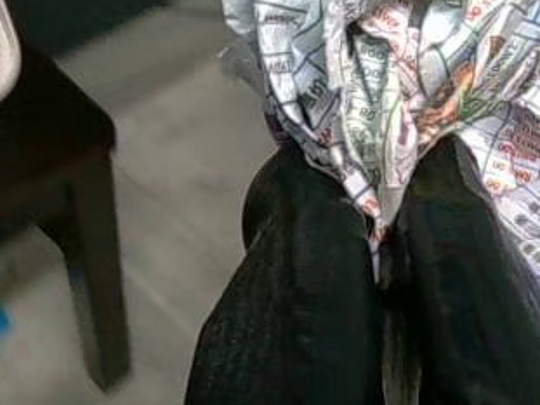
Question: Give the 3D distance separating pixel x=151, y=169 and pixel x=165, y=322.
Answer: Around 23.8 centimeters.

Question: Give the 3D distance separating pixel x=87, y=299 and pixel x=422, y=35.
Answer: Around 65.8 centimeters.

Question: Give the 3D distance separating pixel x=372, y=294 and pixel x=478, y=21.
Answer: Around 4.5 centimeters.

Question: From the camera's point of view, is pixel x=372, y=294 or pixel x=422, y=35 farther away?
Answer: Looks like pixel x=422, y=35.

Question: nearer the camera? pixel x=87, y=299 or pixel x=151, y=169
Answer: Pixel x=87, y=299 is closer.

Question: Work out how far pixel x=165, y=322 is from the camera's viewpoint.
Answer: Depth: 91.2 centimeters.

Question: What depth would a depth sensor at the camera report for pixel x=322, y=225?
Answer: Somewhere near 7.0 centimeters.

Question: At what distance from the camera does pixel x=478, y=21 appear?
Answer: The camera is 9.2 centimeters from pixel x=478, y=21.

